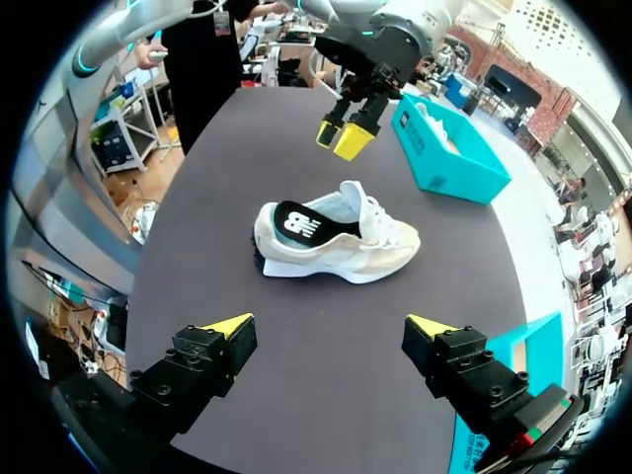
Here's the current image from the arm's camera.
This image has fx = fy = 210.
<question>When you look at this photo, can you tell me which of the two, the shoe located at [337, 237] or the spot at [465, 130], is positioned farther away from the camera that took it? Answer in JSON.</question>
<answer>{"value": "spot at [465, 130]"}</answer>
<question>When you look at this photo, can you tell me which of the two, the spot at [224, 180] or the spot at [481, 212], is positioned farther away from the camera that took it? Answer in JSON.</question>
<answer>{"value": "spot at [481, 212]"}</answer>
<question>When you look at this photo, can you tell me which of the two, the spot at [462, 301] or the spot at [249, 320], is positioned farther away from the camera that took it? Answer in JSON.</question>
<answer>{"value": "spot at [462, 301]"}</answer>
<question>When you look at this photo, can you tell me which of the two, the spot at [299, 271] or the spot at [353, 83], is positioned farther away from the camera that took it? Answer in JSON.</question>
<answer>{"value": "spot at [299, 271]"}</answer>
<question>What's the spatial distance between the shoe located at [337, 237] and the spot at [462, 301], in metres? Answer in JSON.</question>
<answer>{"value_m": 0.328}</answer>
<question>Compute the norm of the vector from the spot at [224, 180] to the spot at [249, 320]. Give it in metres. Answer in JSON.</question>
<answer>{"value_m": 0.422}</answer>
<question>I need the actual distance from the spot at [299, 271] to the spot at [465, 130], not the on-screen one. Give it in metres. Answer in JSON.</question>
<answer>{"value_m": 0.804}</answer>
